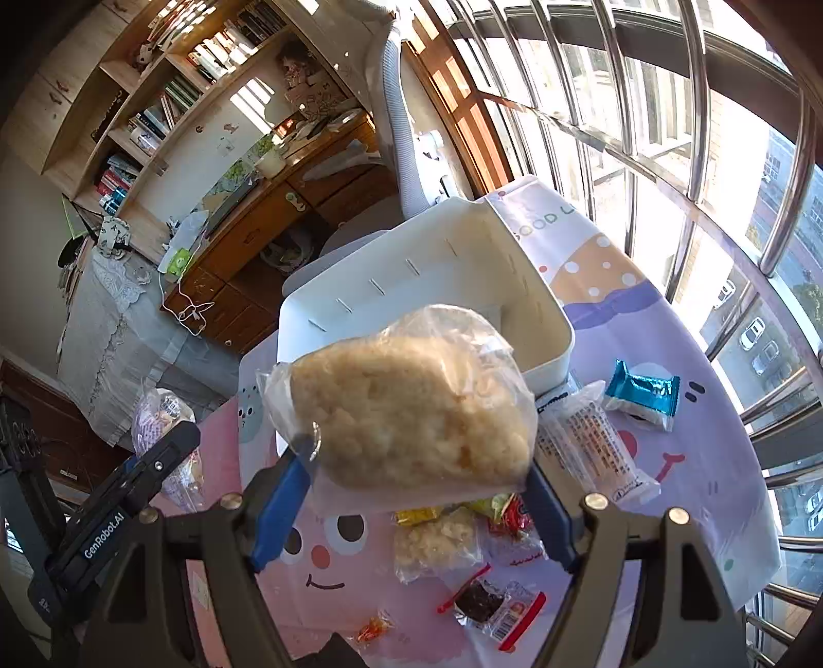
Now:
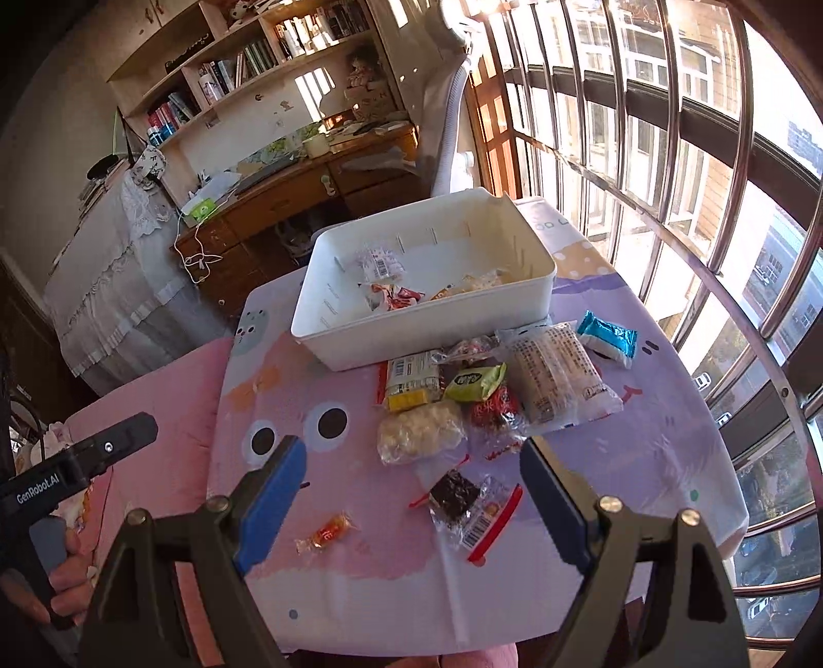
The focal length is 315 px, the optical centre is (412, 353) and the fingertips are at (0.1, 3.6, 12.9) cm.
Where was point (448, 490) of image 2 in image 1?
[472, 601]
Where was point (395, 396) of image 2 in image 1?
[403, 512]
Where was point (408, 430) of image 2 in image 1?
[420, 551]
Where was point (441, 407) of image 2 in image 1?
[453, 522]
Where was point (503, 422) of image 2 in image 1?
[521, 536]
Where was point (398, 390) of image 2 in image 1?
[406, 504]
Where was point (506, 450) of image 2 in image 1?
[528, 560]
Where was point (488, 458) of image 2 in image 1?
[510, 564]
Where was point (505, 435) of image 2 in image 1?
[525, 547]
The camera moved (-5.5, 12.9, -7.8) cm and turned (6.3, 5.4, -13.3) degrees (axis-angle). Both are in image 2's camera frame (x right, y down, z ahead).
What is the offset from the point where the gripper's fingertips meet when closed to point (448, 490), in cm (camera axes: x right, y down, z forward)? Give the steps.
Same point in image 1: (472, 601)
Lens distortion: too large to triangulate
Estimated depth ≈ 27.6 cm
Right of the camera ≈ 3.4 cm
Down from the camera ≈ 12.9 cm
From the fingertips = (right, down, depth) - fingertips = (3.4, 12.9, 27.6) - (0.1, 3.6, 12.9) = (3.3, 9.3, 14.7) cm
Is that point where the fingertips would close? no
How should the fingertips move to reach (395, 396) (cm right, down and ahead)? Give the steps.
Same point in image 1: (403, 512)
Lens distortion: too large to triangulate
Estimated depth ≈ 33.6 cm
Right of the camera = (x - centre x) * depth / focal length = (395 - 412) * 33.6 / 315 = -1.8 cm
Down from the camera = (y - centre y) * depth / focal length = (396 - 353) * 33.6 / 315 = 4.6 cm
From the fingertips = (right, down, depth) - fingertips = (-1.8, 4.6, 33.6) - (0.1, 3.6, 12.9) = (-1.9, 1.0, 20.7) cm
Is that point where the fingertips would close? no
